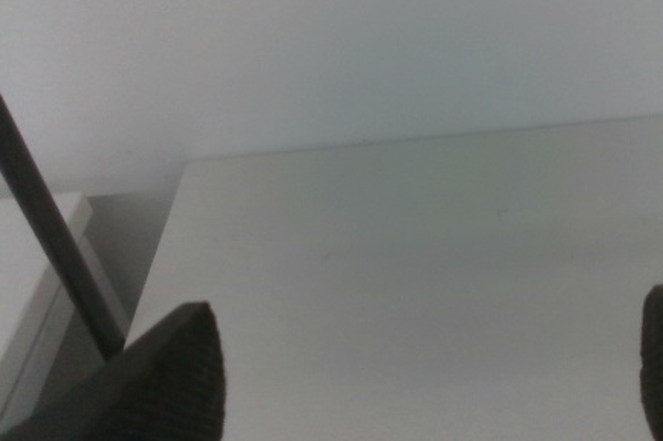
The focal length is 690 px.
How far in the gripper's pointing direction does the thin dark rod at pixel x=19, y=174 lie beyond the fingertips, in inches? Digits only. 11.6
Looking at the image, how far left or right of the fingertips is the thin dark rod at pixel x=19, y=174, in inches? Digits only. Positive means right. -9.6
